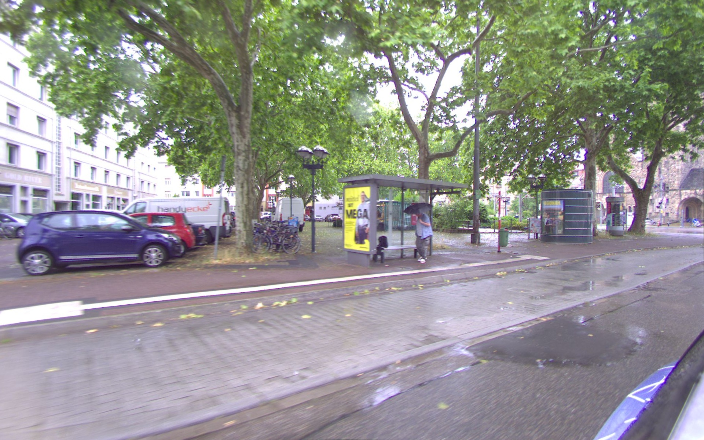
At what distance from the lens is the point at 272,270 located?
8.97 m

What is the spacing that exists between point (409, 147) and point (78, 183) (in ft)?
124

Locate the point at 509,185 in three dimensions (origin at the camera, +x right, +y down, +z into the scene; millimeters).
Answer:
(14259, -2596, 32044)

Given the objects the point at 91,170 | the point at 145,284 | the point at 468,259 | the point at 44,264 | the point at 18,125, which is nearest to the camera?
the point at 145,284

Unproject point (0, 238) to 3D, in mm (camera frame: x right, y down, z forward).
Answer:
(-7188, 455, 7553)

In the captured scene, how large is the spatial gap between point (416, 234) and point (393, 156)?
59204mm

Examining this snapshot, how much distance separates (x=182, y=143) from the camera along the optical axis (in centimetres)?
3209

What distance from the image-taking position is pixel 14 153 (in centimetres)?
2924

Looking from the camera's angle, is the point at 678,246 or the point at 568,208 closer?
the point at 568,208

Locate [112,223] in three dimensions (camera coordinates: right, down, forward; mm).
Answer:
(-5848, 188, 9065)

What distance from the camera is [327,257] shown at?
12.0 meters

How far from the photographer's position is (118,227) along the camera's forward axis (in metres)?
9.10

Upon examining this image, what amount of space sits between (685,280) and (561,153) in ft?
82.6

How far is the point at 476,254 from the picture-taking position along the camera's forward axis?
13688 millimetres

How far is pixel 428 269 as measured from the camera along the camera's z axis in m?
9.87

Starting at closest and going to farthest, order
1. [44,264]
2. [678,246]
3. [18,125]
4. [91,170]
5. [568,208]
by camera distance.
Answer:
[44,264]
[568,208]
[678,246]
[18,125]
[91,170]

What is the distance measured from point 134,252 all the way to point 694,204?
96335 millimetres

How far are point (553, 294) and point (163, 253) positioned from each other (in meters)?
18.0

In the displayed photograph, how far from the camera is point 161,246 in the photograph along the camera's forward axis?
9.32 m

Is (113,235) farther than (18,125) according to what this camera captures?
No

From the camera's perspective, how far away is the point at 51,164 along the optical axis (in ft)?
111

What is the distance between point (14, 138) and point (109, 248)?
1159 inches

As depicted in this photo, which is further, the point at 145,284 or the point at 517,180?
the point at 517,180
